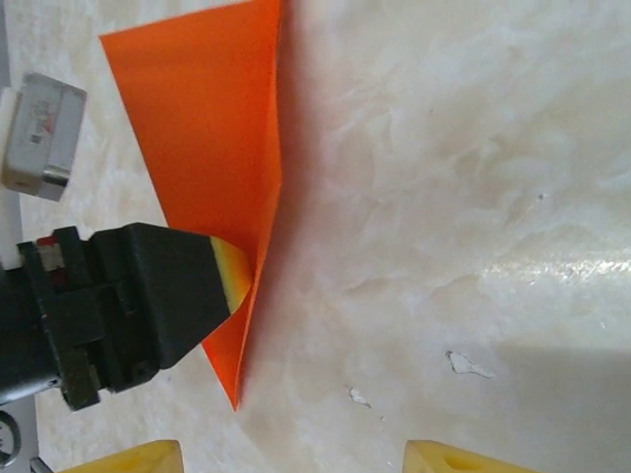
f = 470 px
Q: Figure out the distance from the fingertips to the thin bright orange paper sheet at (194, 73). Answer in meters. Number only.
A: 0.186
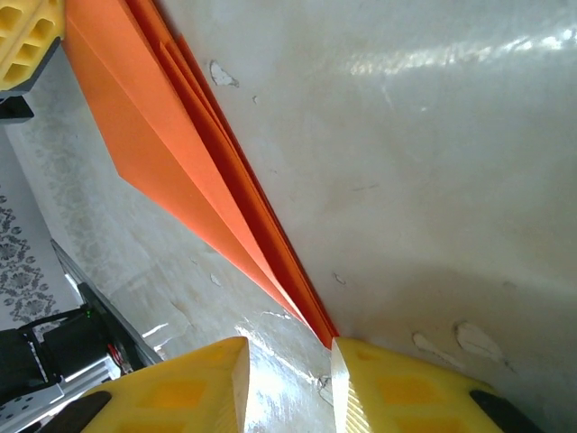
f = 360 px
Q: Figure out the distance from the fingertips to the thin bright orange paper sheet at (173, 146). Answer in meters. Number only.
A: 0.078
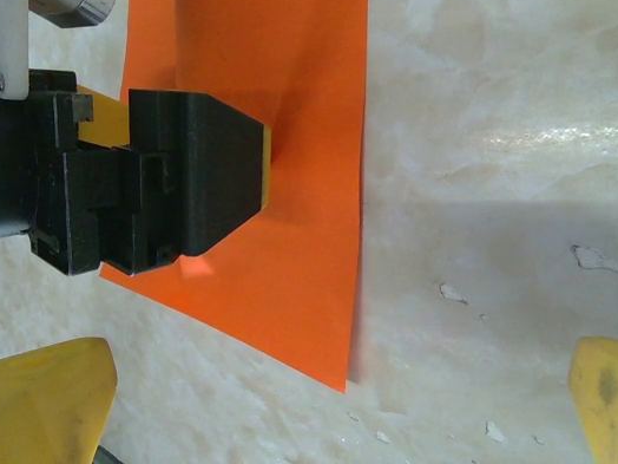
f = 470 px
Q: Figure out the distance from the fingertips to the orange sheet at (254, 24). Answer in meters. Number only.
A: 0.175
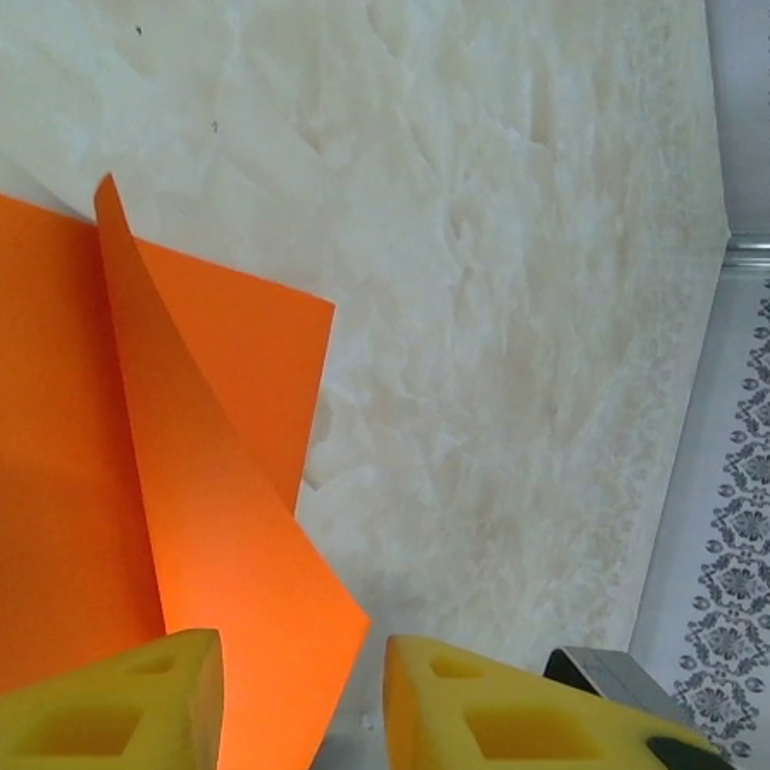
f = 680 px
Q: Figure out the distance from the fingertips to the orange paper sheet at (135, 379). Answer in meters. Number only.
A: 0.066
